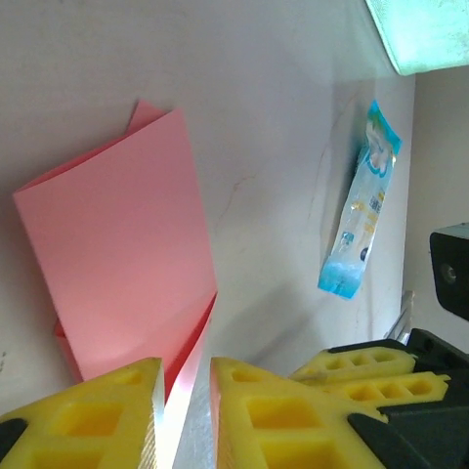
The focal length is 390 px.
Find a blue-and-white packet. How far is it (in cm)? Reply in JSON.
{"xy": [358, 216], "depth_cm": 34.5}
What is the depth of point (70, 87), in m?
0.137
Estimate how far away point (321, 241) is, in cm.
32.2
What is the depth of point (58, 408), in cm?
6.8
